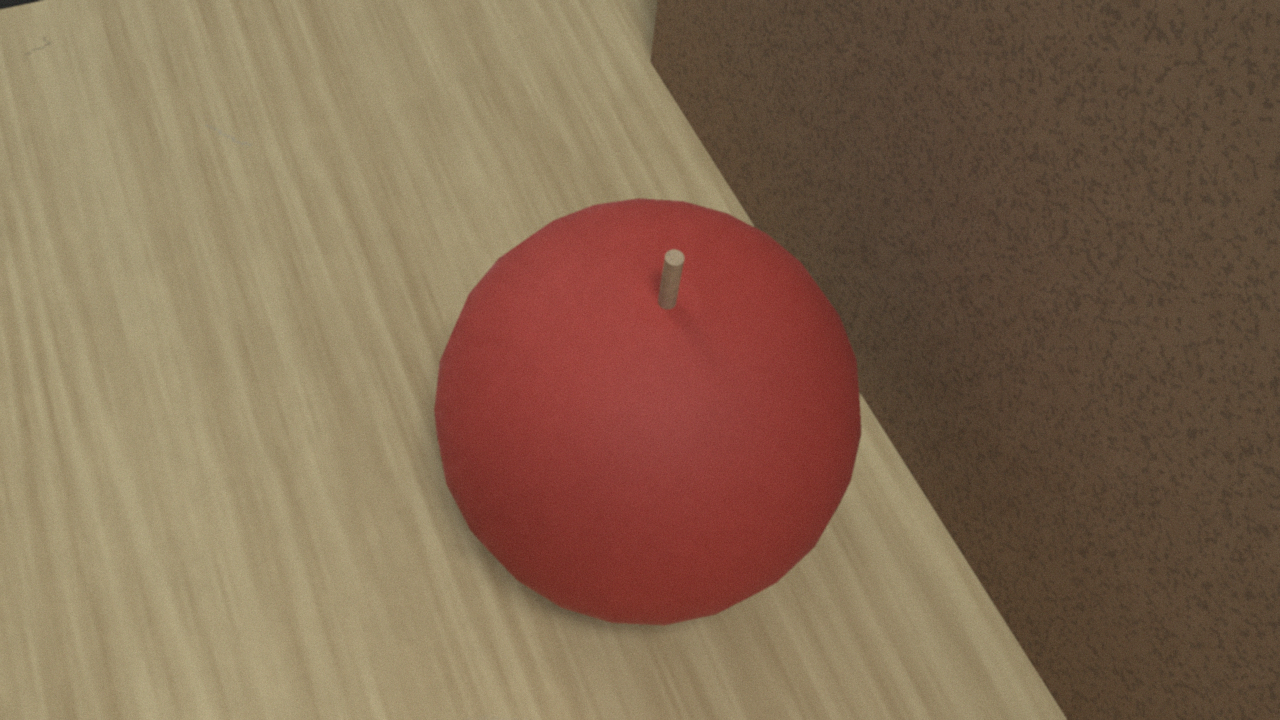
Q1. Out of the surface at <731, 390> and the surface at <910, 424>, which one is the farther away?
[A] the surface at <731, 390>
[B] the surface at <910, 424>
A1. [B]

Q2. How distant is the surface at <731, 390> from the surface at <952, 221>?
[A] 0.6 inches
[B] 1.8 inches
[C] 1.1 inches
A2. [B]

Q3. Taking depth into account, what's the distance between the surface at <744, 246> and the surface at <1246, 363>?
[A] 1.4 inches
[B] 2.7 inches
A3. [B]

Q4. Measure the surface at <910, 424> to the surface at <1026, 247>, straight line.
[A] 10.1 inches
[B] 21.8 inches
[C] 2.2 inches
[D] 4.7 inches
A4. [C]

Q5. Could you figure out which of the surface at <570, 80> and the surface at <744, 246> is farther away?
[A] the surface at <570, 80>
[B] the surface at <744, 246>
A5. [A]

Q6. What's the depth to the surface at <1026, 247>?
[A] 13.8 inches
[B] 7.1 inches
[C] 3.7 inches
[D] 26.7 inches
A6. [B]

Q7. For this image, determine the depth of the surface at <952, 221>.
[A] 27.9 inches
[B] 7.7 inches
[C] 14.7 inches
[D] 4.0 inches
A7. [B]

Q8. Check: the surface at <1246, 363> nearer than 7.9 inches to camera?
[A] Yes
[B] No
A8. [A]

